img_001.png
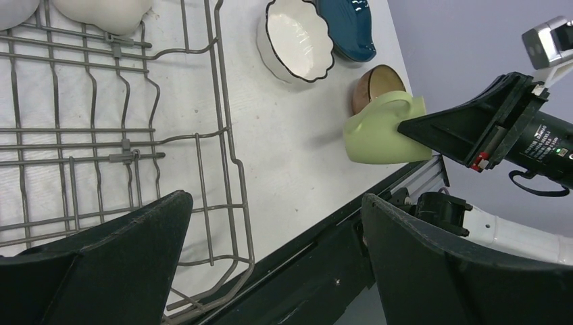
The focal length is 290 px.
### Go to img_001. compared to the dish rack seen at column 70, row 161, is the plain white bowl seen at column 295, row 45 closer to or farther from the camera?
Farther

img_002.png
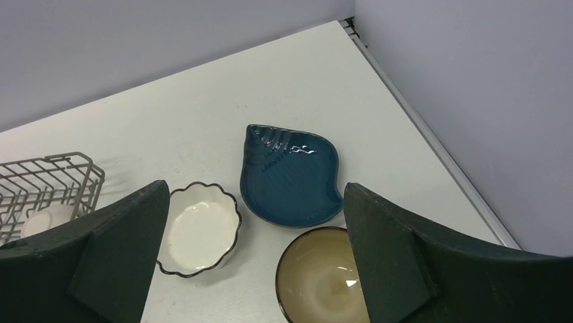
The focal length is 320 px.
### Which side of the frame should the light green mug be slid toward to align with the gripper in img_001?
Left

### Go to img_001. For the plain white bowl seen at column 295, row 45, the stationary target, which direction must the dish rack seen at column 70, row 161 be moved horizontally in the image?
Right

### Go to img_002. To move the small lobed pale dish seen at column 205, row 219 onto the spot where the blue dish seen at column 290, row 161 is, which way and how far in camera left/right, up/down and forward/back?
Right 135 mm / up 91 mm / forward 18 mm

